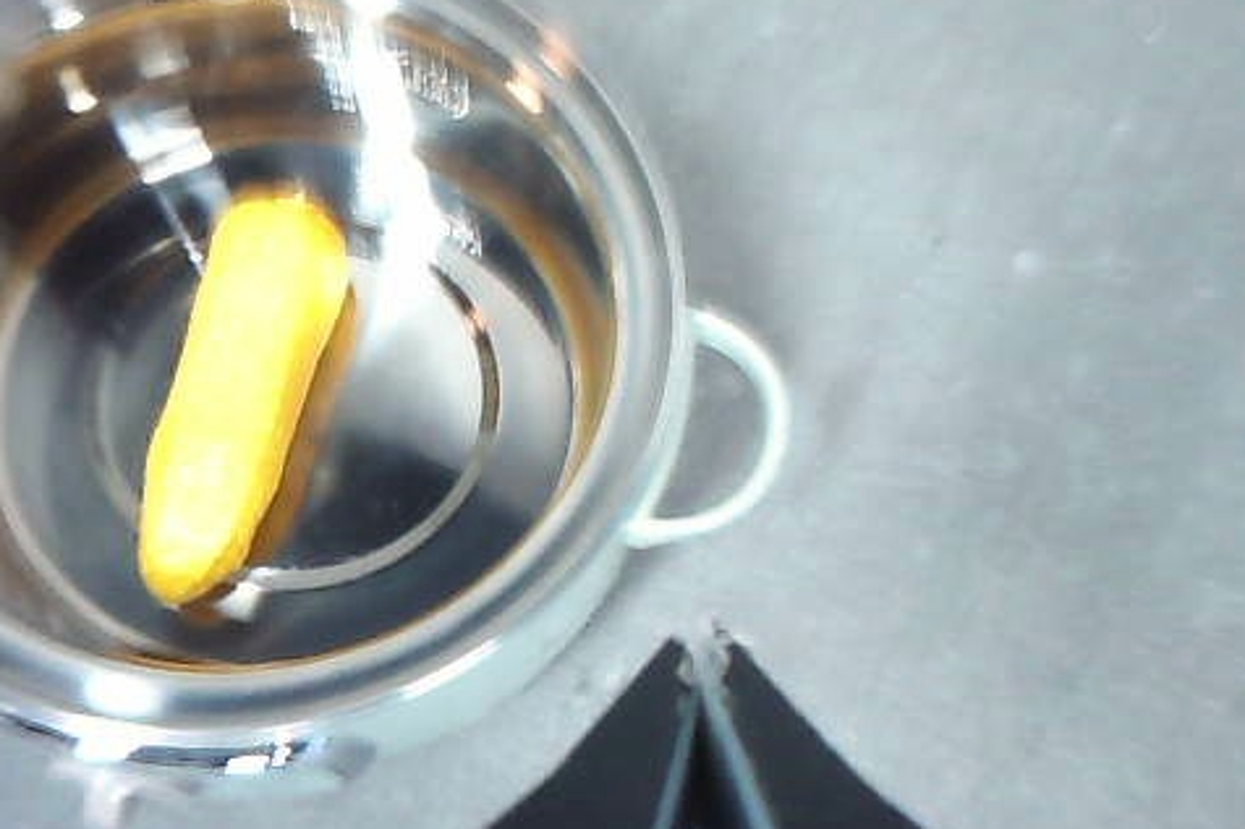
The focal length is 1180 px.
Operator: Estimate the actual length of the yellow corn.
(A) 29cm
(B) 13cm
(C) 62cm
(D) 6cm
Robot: (B)
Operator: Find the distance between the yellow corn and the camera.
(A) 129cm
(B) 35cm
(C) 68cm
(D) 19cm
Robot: (B)
